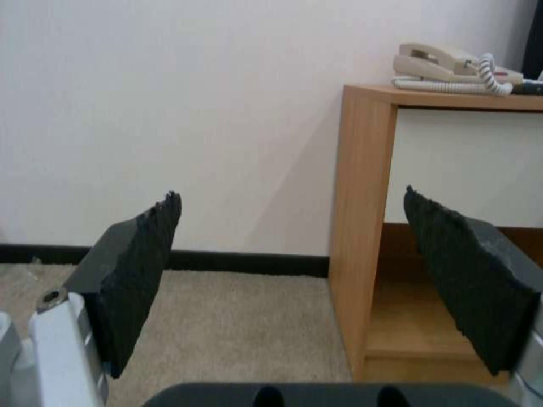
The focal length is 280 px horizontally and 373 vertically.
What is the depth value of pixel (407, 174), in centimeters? Approx. 44.0 centimeters.
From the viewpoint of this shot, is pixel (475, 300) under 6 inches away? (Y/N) Y.
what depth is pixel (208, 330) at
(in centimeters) Approx. 68.2 centimeters.
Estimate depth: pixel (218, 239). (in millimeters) Approx. 859 millimeters.
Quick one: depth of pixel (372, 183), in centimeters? Approx. 49.0 centimeters.
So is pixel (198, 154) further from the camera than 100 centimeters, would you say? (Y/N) N.
